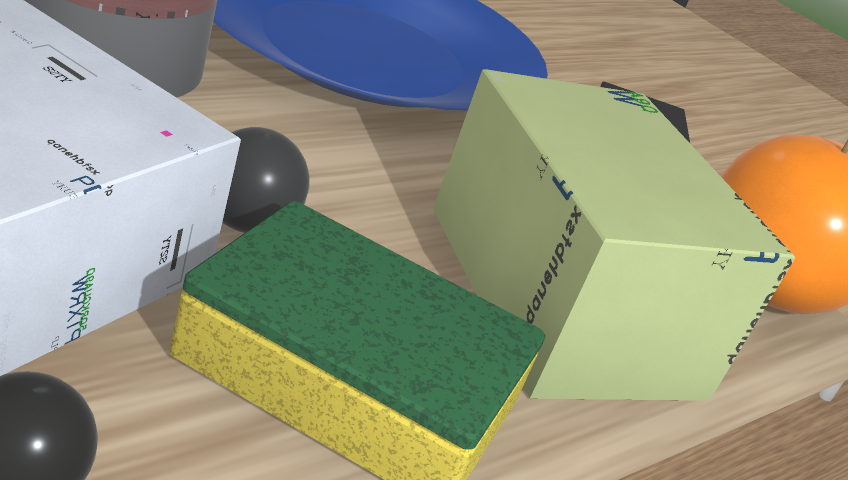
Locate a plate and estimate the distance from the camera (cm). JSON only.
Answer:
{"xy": [385, 46], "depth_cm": 56.5}

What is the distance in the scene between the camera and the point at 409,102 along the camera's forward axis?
0.471 m

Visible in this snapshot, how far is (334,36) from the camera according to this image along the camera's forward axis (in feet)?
1.822

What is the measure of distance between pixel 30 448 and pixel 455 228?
21.6 centimetres

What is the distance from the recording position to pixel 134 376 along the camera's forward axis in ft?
1.002

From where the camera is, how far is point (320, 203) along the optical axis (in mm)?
417

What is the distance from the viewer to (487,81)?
39.9 centimetres

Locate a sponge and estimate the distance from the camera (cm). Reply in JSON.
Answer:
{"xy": [355, 345], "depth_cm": 29.6}

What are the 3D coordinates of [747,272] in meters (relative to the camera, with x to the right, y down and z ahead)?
(0.110, 0.011, 0.344)

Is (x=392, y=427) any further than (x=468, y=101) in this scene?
No

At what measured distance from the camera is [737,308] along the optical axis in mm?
354

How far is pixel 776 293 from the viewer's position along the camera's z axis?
42.9 cm

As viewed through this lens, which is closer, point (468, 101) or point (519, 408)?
point (519, 408)

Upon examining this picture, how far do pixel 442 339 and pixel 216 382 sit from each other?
0.071 meters

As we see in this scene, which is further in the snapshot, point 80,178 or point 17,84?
point 17,84

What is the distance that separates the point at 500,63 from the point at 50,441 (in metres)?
0.387

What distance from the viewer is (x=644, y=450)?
1.140 feet

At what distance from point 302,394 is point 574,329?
9.5cm

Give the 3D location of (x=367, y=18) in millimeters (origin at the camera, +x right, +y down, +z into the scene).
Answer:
(-33, -129, 592)
